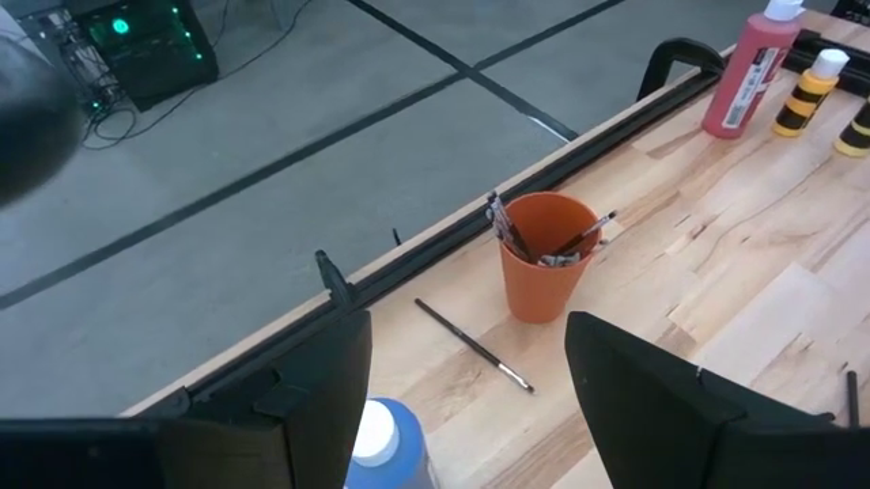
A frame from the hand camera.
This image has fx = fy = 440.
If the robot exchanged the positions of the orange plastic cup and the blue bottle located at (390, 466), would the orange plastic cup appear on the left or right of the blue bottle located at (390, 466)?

Left.

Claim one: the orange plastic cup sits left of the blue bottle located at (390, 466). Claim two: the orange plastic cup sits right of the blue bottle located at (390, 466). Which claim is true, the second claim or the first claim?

The second claim.

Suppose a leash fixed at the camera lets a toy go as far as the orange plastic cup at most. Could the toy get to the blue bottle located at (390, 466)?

Yes.

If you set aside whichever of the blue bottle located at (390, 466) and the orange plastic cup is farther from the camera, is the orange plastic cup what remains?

No.

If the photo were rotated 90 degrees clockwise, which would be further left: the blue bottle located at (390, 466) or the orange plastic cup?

The blue bottle.

